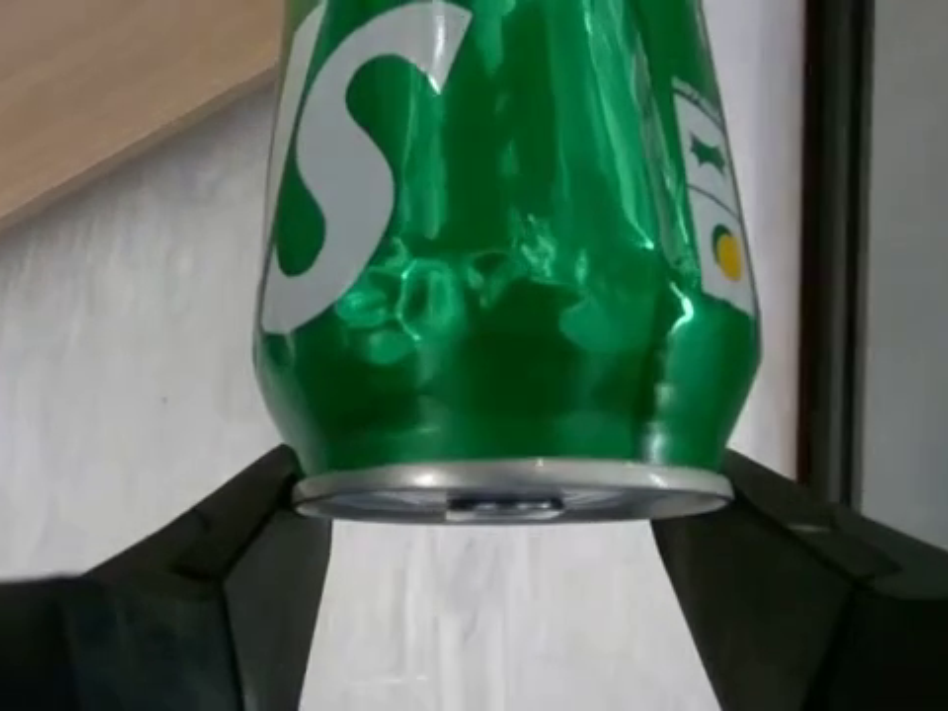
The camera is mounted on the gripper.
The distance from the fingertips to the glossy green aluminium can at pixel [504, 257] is 48 mm.
